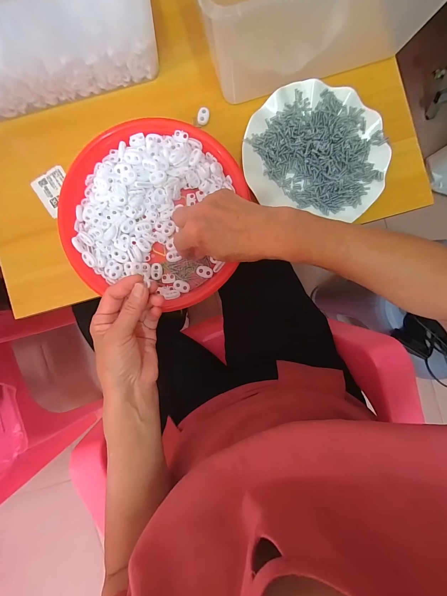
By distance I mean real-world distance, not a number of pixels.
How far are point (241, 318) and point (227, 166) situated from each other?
278 mm

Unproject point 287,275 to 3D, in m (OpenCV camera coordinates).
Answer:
(0.120, -0.043, 0.492)

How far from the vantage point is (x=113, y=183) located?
332 millimetres

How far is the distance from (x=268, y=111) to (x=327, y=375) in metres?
0.377

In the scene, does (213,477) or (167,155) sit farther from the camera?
(167,155)

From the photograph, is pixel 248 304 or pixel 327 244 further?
pixel 248 304

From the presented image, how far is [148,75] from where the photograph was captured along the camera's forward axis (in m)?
0.347

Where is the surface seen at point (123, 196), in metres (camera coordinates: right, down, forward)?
(-0.126, -0.128, 0.331)

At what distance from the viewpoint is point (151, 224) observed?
13.78 inches

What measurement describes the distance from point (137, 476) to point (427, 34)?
1.328 m

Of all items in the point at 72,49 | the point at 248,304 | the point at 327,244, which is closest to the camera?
the point at 327,244

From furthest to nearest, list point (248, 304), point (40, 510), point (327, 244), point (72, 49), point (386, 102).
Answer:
point (40, 510)
point (248, 304)
point (386, 102)
point (72, 49)
point (327, 244)

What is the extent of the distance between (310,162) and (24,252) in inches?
16.44

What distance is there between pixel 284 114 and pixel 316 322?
0.327 m

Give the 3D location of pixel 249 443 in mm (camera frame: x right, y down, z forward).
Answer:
(26, 142, 258)

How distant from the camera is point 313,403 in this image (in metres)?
0.340

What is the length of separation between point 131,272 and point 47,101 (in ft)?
0.814

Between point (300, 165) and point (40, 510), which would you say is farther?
point (40, 510)

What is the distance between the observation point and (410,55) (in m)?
0.860

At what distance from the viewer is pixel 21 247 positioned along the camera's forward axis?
0.378 meters

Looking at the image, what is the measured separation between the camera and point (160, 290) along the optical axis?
0.354 m

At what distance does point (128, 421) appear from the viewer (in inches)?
10.66

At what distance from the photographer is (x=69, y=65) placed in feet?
0.990
